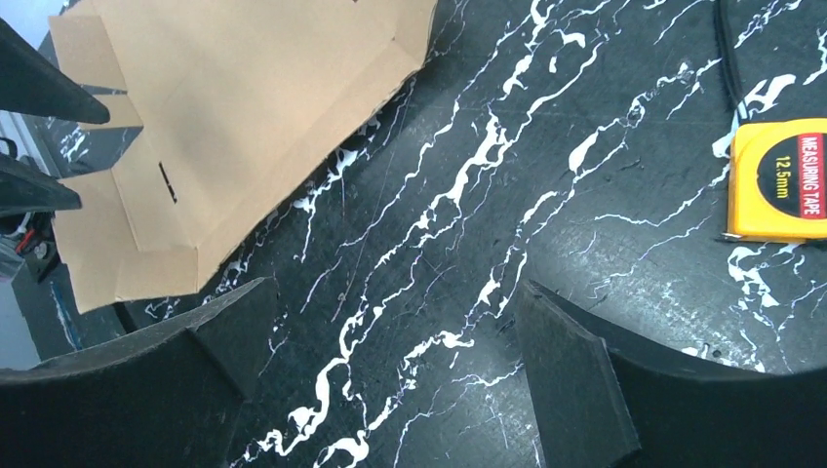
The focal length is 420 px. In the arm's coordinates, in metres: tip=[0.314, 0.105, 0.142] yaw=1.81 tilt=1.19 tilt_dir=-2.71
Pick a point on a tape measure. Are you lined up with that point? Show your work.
Tape measure: at (776, 150)
Where the gripper would land if lowered straight down: (488, 315)
Gap right in the picture ≈ 0.150 m
Gap up in the picture ≈ 0.066 m
Picture right, in the arm's axes = (cos(yaw), sin(yaw)) = (cos(1.81), sin(1.81)) = (-0.237, 0.972)
Picture up, in the arm's axes = (-sin(yaw), cos(yaw)) = (-0.972, -0.237)
Move = gap right * picture right + gap up * picture up = 0.150 * (-0.237, 0.972) + 0.066 * (-0.972, -0.237) = (-0.100, 0.130) m
Goal = tip + move = (0.314, 0.105) + (-0.100, 0.130) = (0.214, 0.235) m
Distance to move = sqrt((-0.100)^2 + 0.130^2) = 0.164 m
Lined up (within 0.02 m)? 0.164 >= 0.02, so no
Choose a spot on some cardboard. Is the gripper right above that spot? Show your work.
Cardboard: at (256, 77)
Where the gripper would land if lowered straight down: (488, 315)
Gap right in the picture ≈ -0.207 m
Gap up in the picture ≈ 0.232 m
Picture right, in the arm's axes = (cos(yaw), sin(yaw)) = (cos(1.81), sin(1.81)) = (-0.237, 0.972)
Picture up, in the arm's axes = (-sin(yaw), cos(yaw)) = (-0.972, -0.237)
Move = gap right * picture right + gap up * picture up = -0.207 * (-0.237, 0.972) + 0.232 * (-0.972, -0.237) = (-0.176, -0.256) m
Goal = tip + move = (0.314, 0.105) + (-0.176, -0.256) = (0.138, -0.151) m
Distance to move = sqrt((-0.176)^2 + (-0.256)^2) = 0.311 m
Lined up (within 0.02 m)? 0.311 >= 0.02, so no
